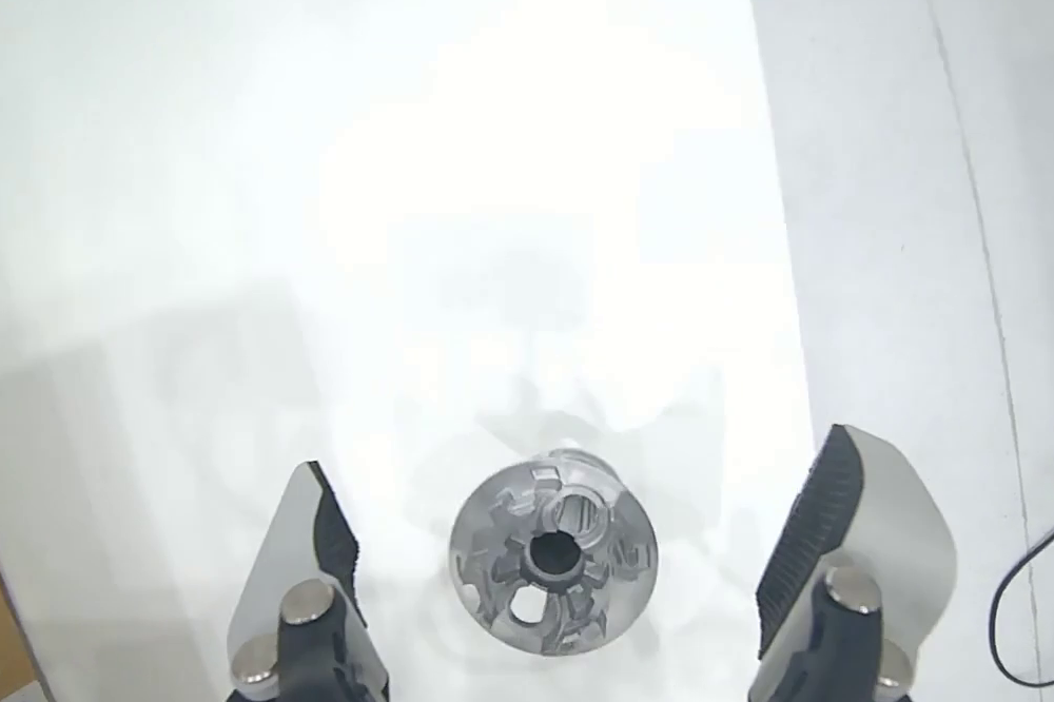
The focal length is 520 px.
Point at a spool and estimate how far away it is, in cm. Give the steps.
Location: (552, 561)
Edge pixels: (462, 602), (644, 511)
Span in pixels = sqrt((644 - 462)^2 + (602 - 511)^2) = 203 px
True span: about 5.5 cm
Depth = focal length * true span / span in pixels = 520 * 5.5 / 203 = 14.1 cm
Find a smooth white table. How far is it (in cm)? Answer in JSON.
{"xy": [246, 177], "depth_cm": 17.7}
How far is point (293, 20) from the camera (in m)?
0.17
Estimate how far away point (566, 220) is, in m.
0.17
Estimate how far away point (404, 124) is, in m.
0.17
